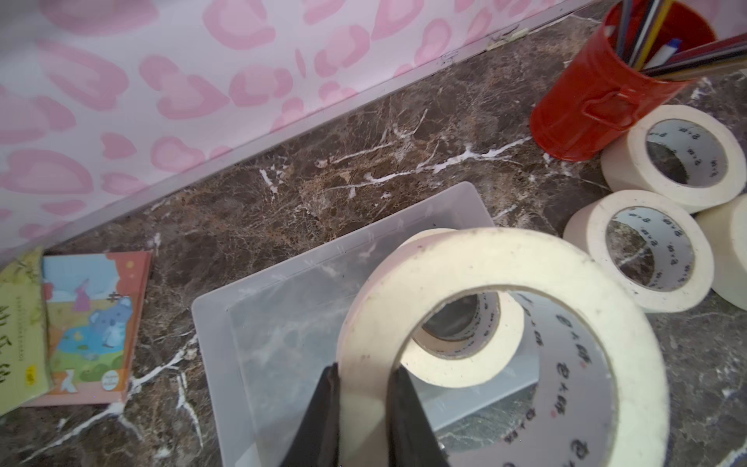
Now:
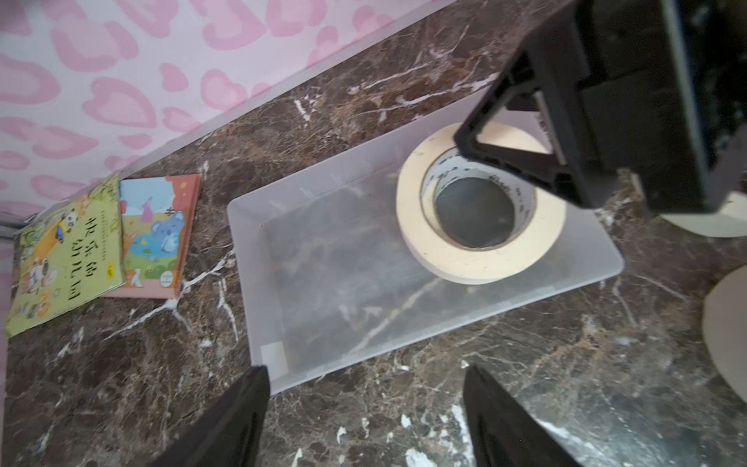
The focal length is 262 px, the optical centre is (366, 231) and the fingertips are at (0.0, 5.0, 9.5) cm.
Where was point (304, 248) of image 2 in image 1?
[275, 335]
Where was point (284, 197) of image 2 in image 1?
[254, 284]
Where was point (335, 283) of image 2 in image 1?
[311, 371]
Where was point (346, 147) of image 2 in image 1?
[317, 223]
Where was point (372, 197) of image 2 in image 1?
[346, 278]
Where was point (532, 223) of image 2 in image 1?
[498, 330]
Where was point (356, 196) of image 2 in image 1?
[329, 276]
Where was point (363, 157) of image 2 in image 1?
[338, 245]
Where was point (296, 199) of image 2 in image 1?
[267, 283]
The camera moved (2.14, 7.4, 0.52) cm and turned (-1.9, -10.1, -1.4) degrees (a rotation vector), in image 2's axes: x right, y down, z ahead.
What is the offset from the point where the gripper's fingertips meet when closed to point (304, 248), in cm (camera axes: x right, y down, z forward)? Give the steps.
Same point in image 1: (275, 335)
Lens distortion: small, but non-square pixels can throw off triangulation
Depth: about 29.1 cm
Right of the camera = (x - centre x) * depth / focal length = (304 - 366) * 29.1 / 262 = -6.9 cm
Down from the camera = (y - centre y) * depth / focal length = (248 - 231) * 29.1 / 262 = 1.9 cm
From the fingertips = (right, down, depth) - fingertips = (-6.9, 1.9, 29.1) - (0.0, 5.0, 9.5) = (-6.9, -3.1, 19.6) cm
Between the fingers? no
